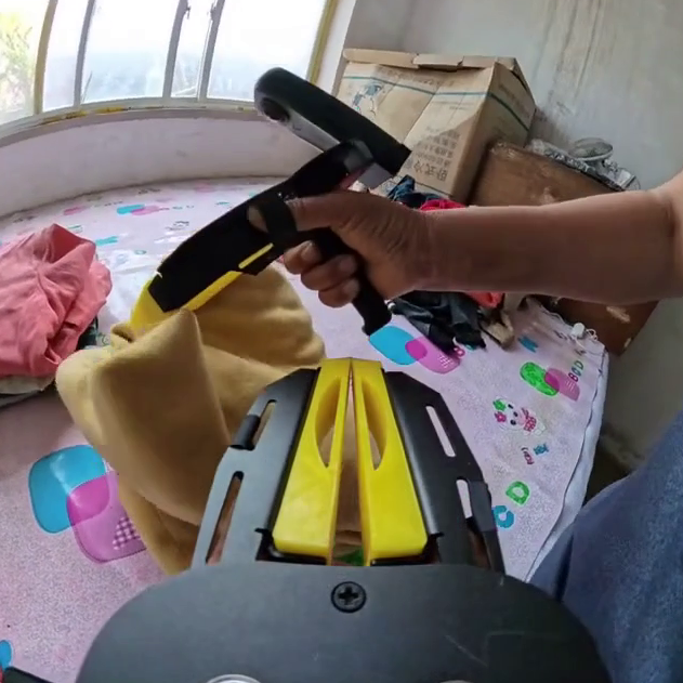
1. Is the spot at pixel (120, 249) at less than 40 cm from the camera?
no
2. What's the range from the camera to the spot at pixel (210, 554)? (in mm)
56 mm
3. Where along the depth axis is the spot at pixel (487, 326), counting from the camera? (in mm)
849 mm
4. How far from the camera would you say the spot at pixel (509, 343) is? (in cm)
83.9 cm
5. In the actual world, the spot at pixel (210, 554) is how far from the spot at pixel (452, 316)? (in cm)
83.6 cm
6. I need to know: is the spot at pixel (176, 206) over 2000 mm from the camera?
no
